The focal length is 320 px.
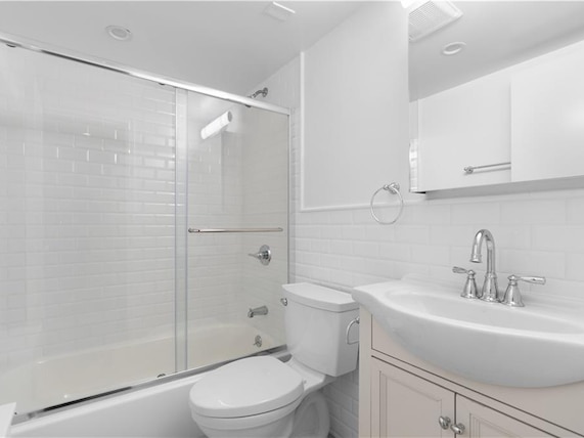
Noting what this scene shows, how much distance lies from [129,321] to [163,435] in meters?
0.67

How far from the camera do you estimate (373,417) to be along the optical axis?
111cm

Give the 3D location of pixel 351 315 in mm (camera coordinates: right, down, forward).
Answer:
(268, 441, 1491)

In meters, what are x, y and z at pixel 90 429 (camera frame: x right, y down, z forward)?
(-0.85, 0.89, 1.33)

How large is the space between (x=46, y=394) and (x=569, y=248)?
2096 mm

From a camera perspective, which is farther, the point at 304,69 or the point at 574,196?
the point at 304,69

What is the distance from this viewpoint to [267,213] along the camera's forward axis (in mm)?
2048

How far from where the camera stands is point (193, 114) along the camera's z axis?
5.88 ft

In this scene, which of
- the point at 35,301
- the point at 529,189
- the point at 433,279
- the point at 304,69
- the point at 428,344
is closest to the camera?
the point at 428,344

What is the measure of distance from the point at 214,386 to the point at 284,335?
0.76 metres

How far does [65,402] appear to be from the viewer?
4.43 ft

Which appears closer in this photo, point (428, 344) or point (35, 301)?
point (428, 344)

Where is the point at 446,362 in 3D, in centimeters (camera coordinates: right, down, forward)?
(40, 37, 86)

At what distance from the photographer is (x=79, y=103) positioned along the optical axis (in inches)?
64.4

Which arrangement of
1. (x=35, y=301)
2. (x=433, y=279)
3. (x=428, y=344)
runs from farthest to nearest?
(x=35, y=301), (x=433, y=279), (x=428, y=344)

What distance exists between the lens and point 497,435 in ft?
2.65

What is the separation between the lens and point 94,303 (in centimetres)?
178

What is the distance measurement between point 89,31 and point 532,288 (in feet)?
7.97

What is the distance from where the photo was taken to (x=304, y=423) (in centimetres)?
165

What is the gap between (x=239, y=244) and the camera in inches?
78.3

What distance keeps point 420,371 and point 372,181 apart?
91 cm

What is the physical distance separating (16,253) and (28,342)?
44 cm

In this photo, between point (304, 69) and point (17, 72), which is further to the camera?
point (304, 69)
